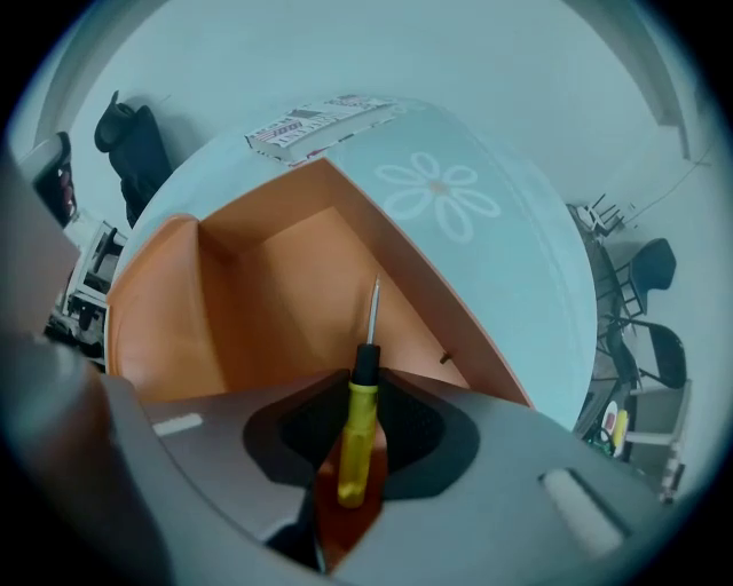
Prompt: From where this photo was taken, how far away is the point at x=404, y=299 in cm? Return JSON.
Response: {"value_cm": 14.7}

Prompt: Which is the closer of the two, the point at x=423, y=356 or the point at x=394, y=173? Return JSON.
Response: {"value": "point at x=423, y=356"}

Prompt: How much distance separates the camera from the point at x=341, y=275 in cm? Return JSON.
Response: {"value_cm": 15.5}

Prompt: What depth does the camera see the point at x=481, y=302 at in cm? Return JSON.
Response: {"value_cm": 13.9}

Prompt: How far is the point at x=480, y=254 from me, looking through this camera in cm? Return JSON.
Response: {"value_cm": 15.5}

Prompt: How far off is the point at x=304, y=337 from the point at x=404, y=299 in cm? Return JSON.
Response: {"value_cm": 9.2}

